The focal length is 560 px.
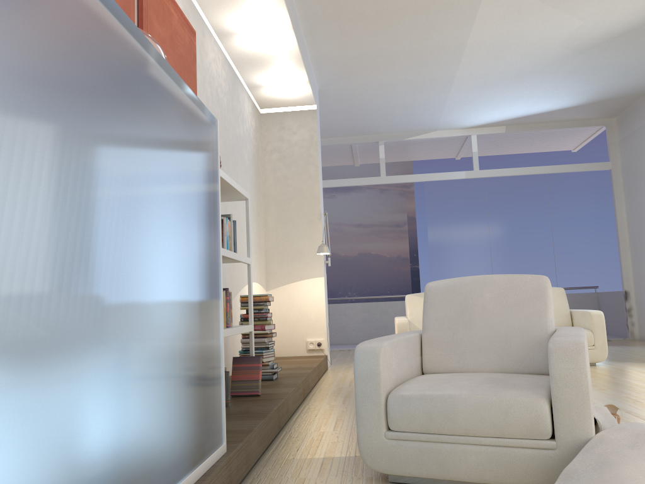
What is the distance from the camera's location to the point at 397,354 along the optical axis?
2.53 metres

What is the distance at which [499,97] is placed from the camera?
314 inches

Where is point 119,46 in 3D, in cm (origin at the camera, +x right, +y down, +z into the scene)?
(-54, -52, 149)

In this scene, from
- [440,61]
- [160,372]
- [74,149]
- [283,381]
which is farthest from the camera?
[440,61]

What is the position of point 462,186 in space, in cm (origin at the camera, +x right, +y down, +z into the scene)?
(232, -93, 928)

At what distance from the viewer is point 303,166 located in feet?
22.6

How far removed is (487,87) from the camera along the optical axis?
758 centimetres

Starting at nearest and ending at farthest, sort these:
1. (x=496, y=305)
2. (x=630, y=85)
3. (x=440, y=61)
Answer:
1. (x=496, y=305)
2. (x=440, y=61)
3. (x=630, y=85)

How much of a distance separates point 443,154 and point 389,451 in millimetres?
8875

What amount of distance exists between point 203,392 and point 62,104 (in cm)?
119

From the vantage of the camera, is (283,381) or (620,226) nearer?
(283,381)

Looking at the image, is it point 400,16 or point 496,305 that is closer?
point 496,305

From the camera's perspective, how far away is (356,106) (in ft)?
26.4

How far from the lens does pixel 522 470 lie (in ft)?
6.79

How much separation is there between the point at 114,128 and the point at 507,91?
726 cm

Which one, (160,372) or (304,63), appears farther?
(304,63)

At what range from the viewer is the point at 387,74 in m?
6.98

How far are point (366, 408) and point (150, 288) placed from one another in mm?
1154

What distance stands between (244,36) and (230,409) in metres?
3.45

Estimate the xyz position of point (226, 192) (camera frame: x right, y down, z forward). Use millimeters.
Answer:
(-639, -329, 3714)

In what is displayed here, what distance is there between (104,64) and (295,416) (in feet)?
9.65

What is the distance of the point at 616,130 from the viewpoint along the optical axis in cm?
911

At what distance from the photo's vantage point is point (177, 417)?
176 cm
